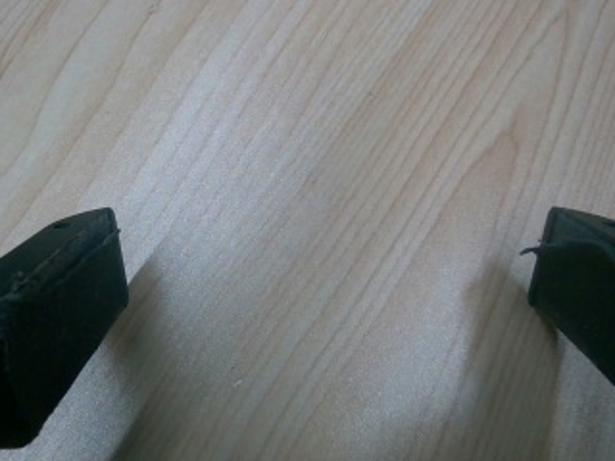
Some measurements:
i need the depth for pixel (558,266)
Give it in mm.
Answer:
80
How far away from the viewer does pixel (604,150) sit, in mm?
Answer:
114
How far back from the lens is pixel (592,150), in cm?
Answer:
11
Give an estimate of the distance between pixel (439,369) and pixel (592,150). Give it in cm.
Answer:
7
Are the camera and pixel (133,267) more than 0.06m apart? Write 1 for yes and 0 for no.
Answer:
1
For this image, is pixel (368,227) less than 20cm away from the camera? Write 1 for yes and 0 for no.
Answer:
1
